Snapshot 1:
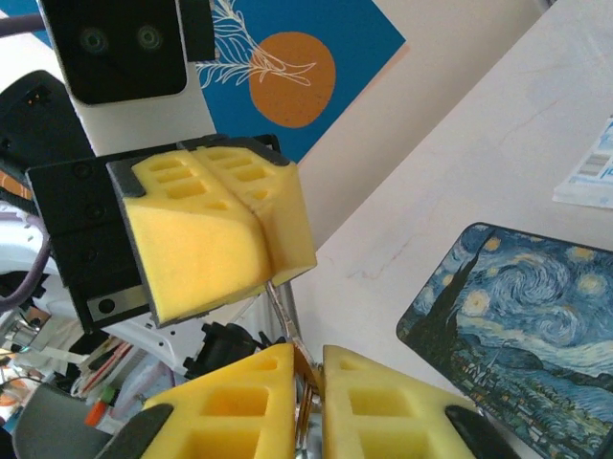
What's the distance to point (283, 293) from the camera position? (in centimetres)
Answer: That's 73.3 cm.
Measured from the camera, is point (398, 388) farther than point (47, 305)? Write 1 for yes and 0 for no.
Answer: 0
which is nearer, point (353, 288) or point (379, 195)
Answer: Point (353, 288) is closer to the camera.
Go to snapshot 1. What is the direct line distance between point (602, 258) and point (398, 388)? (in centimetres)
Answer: I'd say 23.8 cm.
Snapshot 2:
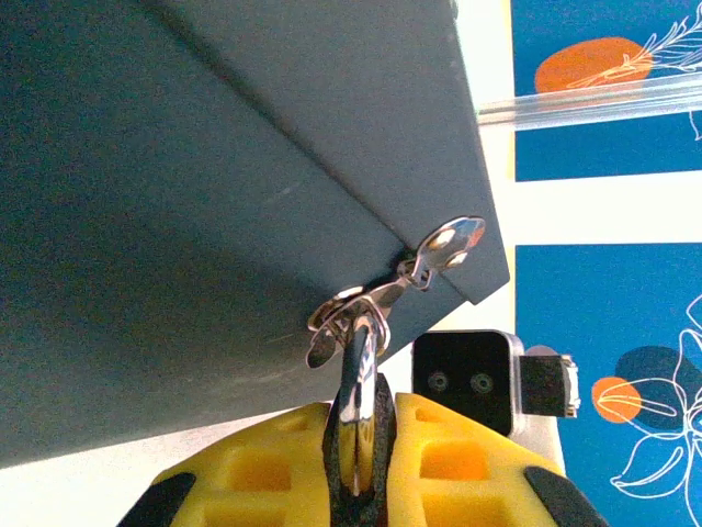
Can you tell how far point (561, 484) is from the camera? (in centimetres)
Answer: Roughly 5.9 cm from the viewpoint.
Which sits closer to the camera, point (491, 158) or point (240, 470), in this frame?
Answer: Pretty sure it's point (240, 470).
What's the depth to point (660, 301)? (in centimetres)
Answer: Approximately 60.8 cm.
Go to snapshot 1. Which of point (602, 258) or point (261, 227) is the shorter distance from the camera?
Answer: Pretty sure it's point (261, 227).
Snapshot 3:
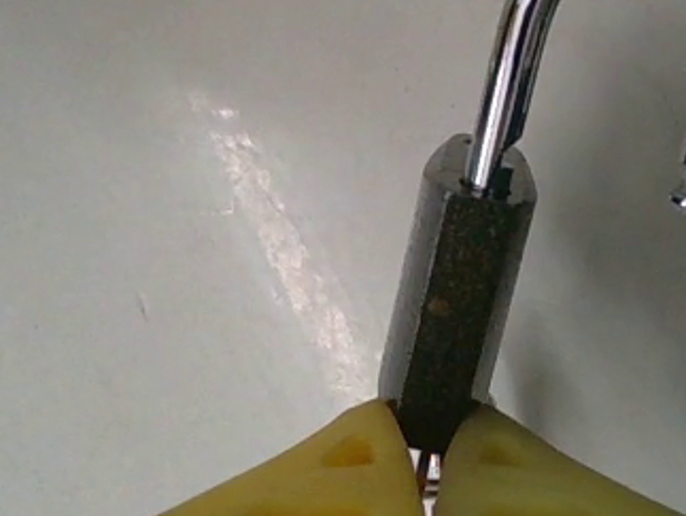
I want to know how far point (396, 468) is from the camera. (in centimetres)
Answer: Looks like 8.0 cm.
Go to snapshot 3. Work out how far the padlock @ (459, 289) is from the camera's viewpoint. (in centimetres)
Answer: Looks like 8.4 cm.
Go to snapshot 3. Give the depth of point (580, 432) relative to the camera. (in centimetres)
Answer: Estimated at 13.8 cm.
